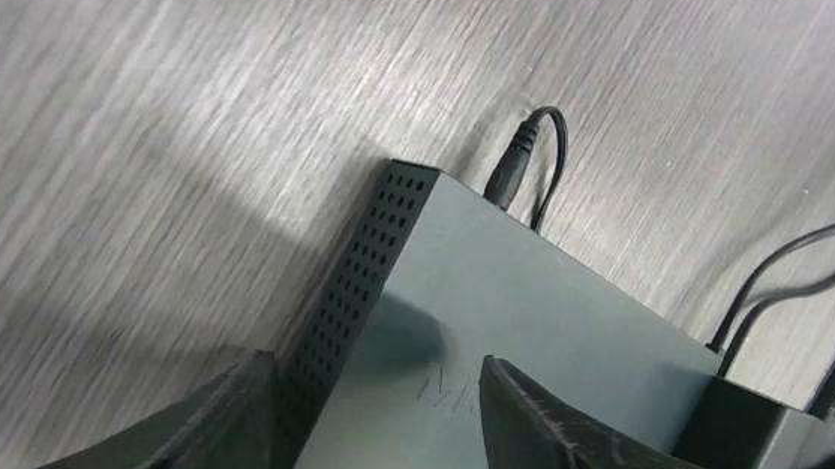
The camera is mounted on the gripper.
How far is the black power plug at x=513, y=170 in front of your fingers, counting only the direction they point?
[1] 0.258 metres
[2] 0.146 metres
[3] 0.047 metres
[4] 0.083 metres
3
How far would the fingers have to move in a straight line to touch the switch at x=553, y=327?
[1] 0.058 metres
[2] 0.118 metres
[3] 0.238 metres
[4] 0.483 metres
1
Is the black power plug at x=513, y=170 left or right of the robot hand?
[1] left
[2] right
2
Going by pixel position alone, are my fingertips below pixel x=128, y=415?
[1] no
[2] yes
1
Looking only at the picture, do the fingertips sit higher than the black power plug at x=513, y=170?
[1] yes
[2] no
2
